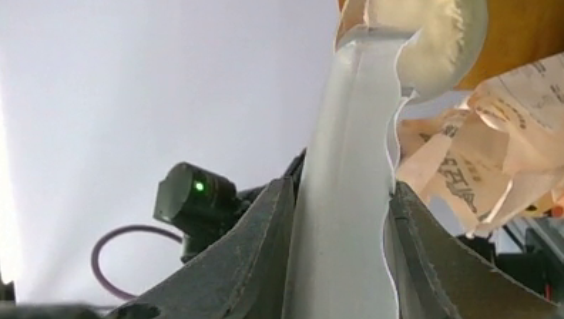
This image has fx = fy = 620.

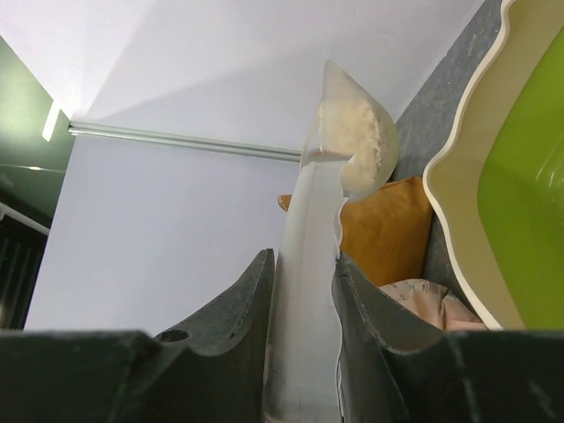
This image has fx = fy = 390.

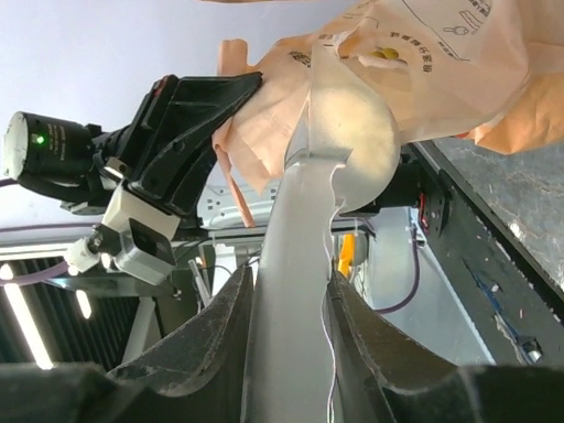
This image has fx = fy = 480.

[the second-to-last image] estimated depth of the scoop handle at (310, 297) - 14 cm.
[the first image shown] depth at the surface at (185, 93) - 112 cm.
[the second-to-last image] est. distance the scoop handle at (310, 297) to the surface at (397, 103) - 93 cm.
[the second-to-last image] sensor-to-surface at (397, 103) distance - 97 cm.
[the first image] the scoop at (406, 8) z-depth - 17 cm.
